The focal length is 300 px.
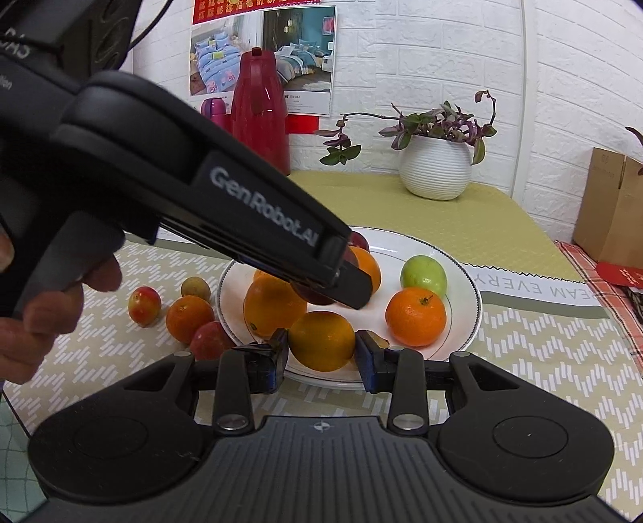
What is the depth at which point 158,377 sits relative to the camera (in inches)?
2.90

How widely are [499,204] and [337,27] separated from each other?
524mm

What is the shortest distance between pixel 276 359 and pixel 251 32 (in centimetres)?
77.0

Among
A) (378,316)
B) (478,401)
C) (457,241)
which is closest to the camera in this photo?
(478,401)

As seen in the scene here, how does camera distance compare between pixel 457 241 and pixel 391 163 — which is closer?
pixel 457 241

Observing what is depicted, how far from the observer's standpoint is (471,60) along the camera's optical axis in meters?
0.487

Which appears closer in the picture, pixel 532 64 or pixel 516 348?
pixel 516 348

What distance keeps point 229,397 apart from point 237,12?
835 mm

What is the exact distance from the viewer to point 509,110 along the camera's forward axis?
1.685 ft

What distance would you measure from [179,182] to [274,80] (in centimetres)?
63.7

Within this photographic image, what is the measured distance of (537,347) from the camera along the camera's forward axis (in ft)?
0.634

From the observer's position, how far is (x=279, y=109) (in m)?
0.589

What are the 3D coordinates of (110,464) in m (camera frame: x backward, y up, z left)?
(-0.035, -0.037, 0.039)

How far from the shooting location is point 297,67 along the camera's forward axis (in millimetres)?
593

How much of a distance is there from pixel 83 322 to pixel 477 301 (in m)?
0.344

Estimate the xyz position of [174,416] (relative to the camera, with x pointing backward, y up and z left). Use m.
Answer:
(-0.053, -0.034, 0.033)

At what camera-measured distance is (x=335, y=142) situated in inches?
21.70

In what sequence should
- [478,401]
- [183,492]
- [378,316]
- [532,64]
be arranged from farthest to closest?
1. [532,64]
2. [378,316]
3. [478,401]
4. [183,492]

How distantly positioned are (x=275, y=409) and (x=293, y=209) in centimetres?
13.7

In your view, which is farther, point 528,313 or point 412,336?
point 528,313

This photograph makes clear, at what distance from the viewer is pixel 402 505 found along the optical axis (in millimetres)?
34

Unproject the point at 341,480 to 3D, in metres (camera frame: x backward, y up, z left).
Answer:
(-0.041, -0.037, -0.003)

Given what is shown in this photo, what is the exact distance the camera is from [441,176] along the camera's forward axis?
0.473m
